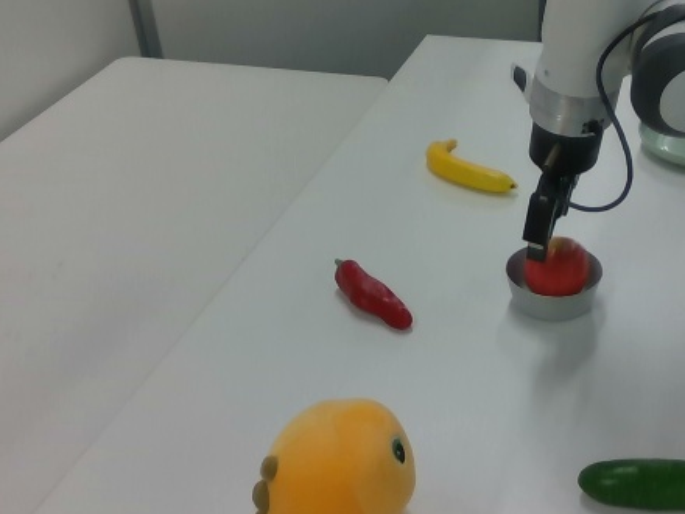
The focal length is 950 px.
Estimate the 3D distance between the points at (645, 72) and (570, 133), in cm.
13.5
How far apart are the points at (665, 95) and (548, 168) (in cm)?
19.8
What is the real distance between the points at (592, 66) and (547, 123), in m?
0.081
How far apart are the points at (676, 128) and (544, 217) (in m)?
0.198
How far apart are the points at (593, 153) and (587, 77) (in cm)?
10.6
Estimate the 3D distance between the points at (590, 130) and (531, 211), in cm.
10.7
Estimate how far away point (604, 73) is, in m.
0.923
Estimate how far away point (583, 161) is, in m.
1.001
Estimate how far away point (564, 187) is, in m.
1.041
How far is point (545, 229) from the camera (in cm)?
102.3
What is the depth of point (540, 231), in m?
1.044
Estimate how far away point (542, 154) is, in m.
1.008
